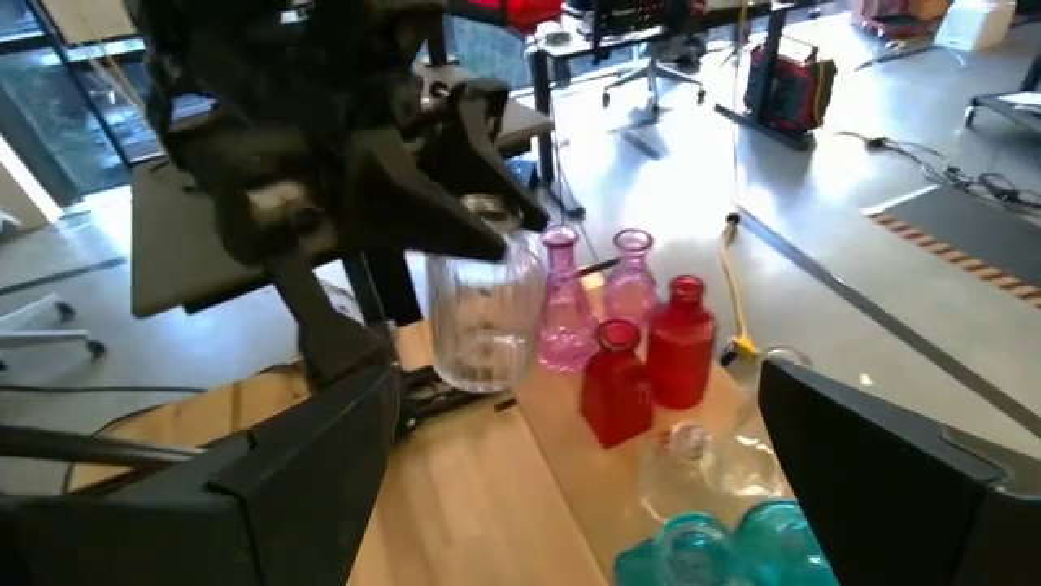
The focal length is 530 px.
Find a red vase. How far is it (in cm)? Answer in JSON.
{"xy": [615, 407], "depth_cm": 44.5}
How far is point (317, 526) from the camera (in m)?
0.074
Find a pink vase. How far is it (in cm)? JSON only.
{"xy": [570, 319], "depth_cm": 51.5}
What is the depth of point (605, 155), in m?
3.078
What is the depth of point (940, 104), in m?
3.187
